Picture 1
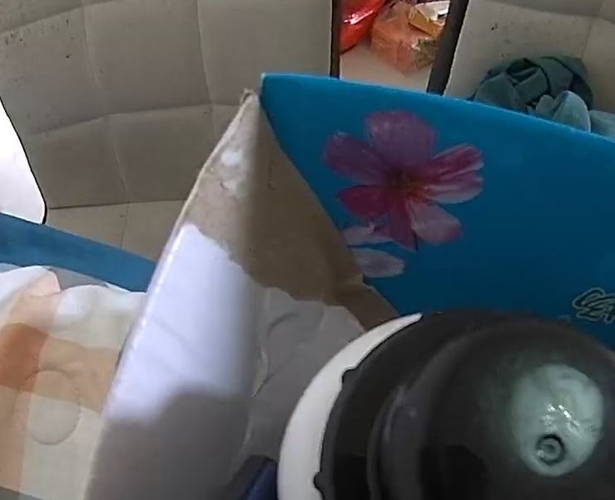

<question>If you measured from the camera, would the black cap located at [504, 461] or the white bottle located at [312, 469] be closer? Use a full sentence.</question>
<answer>Of the black cap located at [504, 461] and the white bottle located at [312, 469], the one in front from the camera's view is the black cap.</answer>
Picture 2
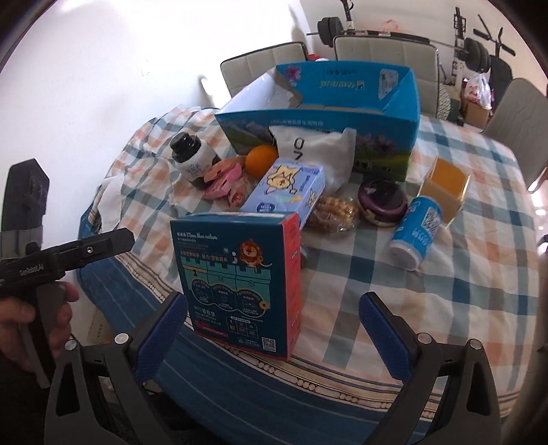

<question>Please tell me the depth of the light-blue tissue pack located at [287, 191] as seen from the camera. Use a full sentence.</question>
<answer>The depth of the light-blue tissue pack located at [287, 191] is 244 millimeters.</answer>
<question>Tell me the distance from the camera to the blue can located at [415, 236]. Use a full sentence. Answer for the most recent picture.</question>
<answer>Relative to the camera, the blue can located at [415, 236] sits at a depth of 195 millimeters.</answer>
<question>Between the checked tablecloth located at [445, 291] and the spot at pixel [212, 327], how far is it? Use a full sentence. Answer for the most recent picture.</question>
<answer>The checked tablecloth located at [445, 291] lies at a distance from the spot at pixel [212, 327] of about 289 millimeters.</answer>
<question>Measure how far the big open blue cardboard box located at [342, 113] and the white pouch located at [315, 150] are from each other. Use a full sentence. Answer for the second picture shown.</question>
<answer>Measured point to point, the big open blue cardboard box located at [342, 113] and the white pouch located at [315, 150] are 62 millimeters apart.</answer>
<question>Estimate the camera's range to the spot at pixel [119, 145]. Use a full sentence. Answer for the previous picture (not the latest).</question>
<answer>The range from the camera to the spot at pixel [119, 145] is 525 millimeters.</answer>
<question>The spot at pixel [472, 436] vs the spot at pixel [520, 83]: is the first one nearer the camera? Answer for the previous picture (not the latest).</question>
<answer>yep</answer>
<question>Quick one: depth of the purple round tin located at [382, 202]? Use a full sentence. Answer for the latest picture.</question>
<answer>The camera sees the purple round tin located at [382, 202] at a depth of 247 millimeters.</answer>
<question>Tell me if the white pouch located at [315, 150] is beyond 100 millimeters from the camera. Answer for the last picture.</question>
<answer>yep</answer>
